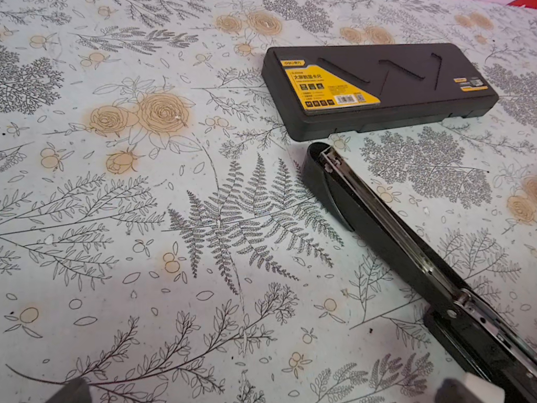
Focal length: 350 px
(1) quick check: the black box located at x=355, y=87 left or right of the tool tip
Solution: Right
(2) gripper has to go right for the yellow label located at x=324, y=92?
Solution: Yes
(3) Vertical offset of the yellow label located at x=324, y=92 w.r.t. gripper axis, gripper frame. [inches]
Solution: Up 1.0 inches
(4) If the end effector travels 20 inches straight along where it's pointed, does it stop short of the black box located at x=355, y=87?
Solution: No
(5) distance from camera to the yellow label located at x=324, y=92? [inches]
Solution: About 12.2 inches
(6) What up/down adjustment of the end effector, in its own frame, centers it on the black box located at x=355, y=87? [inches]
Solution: Up 1.0 inches
